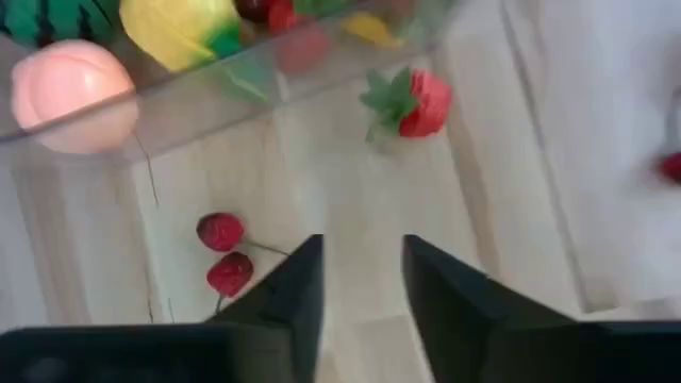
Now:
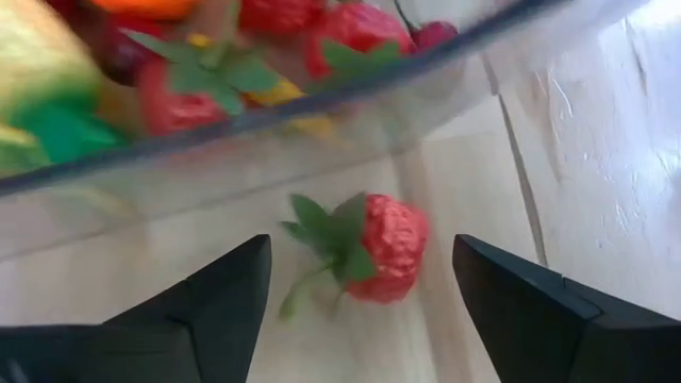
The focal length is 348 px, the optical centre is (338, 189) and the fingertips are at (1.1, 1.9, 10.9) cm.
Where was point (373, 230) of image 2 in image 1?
[416, 86]
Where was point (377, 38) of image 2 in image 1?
out of view
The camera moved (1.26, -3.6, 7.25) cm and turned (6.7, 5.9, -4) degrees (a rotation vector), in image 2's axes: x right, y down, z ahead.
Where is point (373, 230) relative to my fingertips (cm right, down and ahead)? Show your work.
Match in image 1: (416, 86)
Lens distortion: small
With the camera's turn undone = (416, 86) rotated by (-6.7, -5.9, 4) degrees = (383, 135)
Parallax in y = 135 − 230 = -95 px
Pixels from centre = 135 − 189 = -54 px
Depth = (focal length × move down − pixels from centre × move ahead) ÷ parallax = (348 × (-3.6) − (-54) × 7.25) ÷ (-95) = (-1252.8 − (-391.5)) ÷ (-95) = -861.3 ÷ (-95) = 9.1 cm
Right of the camera = (x − centre x) × depth ÷ focal length = (373 − 338) × 9.1 ÷ 348 = 0.9 cm
Down from the camera = (y − centre y) × depth ÷ focal length = (230 − 189) × 9.1 ÷ 348 = 1.1 cm
Offset = (right, down, depth) − fingertips = (0.9, 1.1, 9.1) − (1.1, 1.9, 10.9) = (-0.2, -0.8, -1.8) cm
Would the fingertips close on that exact spot? maybe
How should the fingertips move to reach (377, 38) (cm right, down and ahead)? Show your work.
Match in image 1: out of view, so can't triangulate
Estimated depth ≈ 9.8 cm
Right of the camera = (x − centre x) × depth ÷ focal length = (377 − 338) × 9.8 ÷ 348 = 1.1 cm
Down from the camera = (y − centre y) × depth ÷ focal length = (38 − 189) × 9.8 ÷ 348 = -4.3 cm
Offset = (right, down, depth) − fingertips = (1.1, -4.3, 9.8) − (1.1, 1.9, 10.9) = (0.0, -6.2, -1.1) cm
Would the fingertips close on that exact spot? no
